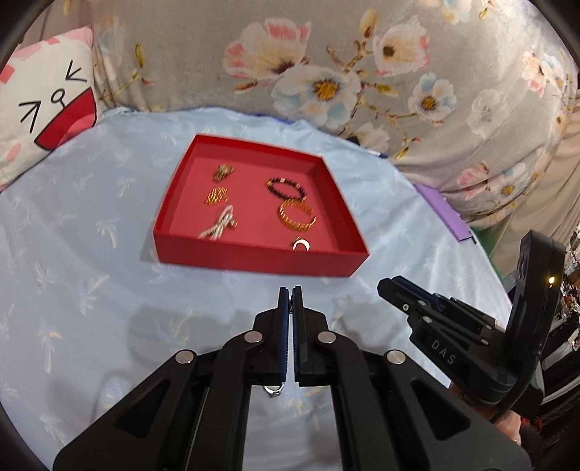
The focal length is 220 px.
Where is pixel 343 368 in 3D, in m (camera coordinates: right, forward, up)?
(0.017, 0.061, -0.042)

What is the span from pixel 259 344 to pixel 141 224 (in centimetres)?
24.4

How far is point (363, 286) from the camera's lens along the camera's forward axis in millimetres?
288

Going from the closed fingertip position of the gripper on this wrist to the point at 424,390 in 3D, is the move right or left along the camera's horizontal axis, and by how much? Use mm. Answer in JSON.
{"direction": "right", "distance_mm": 43}

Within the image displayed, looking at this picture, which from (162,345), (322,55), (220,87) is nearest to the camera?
(162,345)

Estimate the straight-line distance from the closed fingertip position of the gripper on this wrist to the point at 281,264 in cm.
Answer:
11.1

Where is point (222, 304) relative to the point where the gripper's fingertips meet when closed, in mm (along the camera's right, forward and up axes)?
(-68, 78, -35)

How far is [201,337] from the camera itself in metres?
0.177

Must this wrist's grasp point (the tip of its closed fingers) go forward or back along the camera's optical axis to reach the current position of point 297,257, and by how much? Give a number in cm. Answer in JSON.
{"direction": "forward", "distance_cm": 10.5}

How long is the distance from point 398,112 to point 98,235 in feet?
2.368

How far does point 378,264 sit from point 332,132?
0.435 metres

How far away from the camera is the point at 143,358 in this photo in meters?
0.142

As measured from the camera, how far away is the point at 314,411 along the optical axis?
6.22 inches

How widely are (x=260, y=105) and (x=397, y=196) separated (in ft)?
1.409

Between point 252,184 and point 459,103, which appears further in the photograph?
point 459,103

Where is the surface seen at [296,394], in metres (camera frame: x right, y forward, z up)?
(0.006, 0.167, -0.146)

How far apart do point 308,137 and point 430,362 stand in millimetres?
518

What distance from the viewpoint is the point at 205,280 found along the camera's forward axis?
8.68 inches

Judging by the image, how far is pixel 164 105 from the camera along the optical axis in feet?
1.437

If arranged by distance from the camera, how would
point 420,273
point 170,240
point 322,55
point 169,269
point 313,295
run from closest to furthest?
point 170,240
point 169,269
point 313,295
point 420,273
point 322,55

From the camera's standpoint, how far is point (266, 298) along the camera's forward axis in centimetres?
23.1

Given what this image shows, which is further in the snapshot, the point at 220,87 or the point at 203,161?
the point at 220,87

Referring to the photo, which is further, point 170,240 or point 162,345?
point 170,240

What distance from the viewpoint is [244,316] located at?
0.208m

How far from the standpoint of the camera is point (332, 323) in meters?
0.234

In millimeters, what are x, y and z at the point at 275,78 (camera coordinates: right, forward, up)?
(-36, 440, 377)

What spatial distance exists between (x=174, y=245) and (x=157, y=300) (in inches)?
2.29
